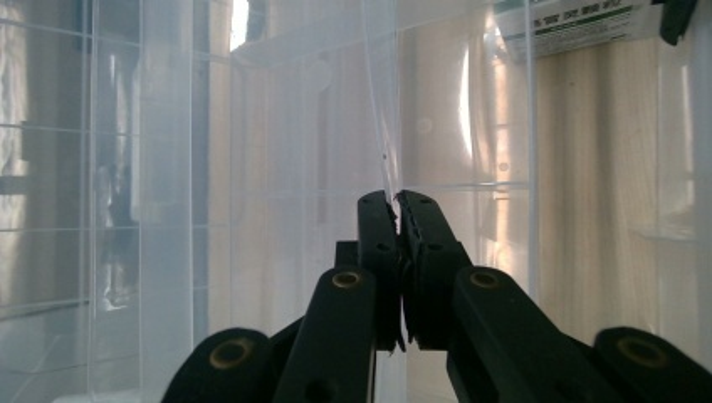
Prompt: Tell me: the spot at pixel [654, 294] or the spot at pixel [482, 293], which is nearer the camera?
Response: The spot at pixel [482, 293].

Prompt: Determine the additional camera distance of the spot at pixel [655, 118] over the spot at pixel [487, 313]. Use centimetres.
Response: 16.7 cm.

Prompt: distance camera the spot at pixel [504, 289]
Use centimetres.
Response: 7.0 cm.

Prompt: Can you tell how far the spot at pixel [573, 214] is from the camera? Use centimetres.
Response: 26.2 cm.

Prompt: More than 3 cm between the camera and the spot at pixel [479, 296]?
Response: Yes.

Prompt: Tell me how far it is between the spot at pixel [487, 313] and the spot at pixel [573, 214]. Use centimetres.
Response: 23.9 cm.

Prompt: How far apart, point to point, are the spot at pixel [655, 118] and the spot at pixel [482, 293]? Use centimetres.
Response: 24.3 cm.

